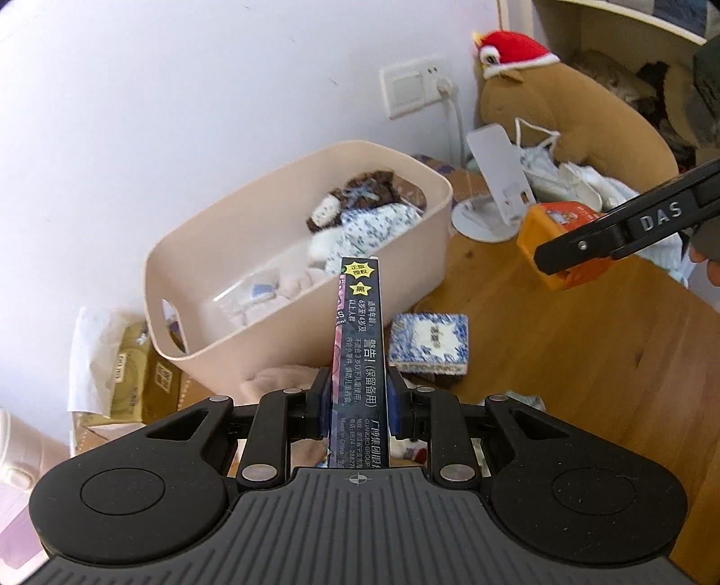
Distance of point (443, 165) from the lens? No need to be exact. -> 54 cm, roughly.
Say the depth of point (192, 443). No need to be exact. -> I'd estimate 7 cm.
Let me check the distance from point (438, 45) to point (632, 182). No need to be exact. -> It's about 40 cm.
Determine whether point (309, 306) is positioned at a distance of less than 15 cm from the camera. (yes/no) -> No
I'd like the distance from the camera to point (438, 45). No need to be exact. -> I'd say 45 cm.
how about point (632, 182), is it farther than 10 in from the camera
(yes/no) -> Yes
